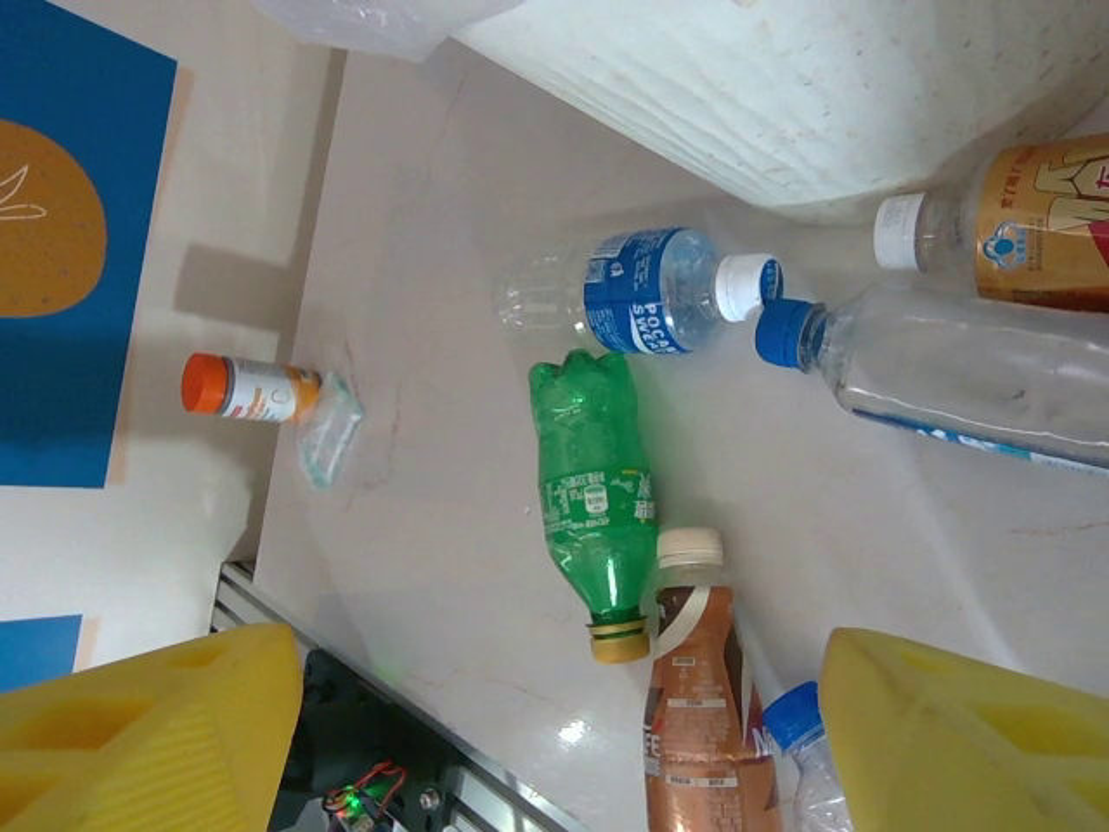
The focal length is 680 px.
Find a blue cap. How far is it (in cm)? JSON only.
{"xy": [791, 718], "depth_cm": 28.2}
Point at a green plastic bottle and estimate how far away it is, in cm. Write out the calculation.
Location: (595, 472)
Edges: (578, 350), (617, 663)
Size in the image = √((617 - 578)² + (663 - 350)²) = 315 px
Actual size ≈ 16.2 cm
Distance from the camera = focal length × actual size / size in the image = 680 × 16.2 / 315 = 35.0 cm
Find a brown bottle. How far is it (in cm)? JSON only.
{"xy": [706, 749], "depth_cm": 28.7}
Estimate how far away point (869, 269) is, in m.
0.314
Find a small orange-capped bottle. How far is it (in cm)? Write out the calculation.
Location: (236, 389)
Edges: (246, 417), (254, 361)
Size in the image = √((254 - 246)² + (417 - 361)²) = 57 px
Actual size ≈ 5.0 cm
Distance from the camera = focal length × actual size / size in the image = 680 × 5.0 / 57 = 59.6 cm
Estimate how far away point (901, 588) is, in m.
0.291
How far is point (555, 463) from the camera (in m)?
0.355
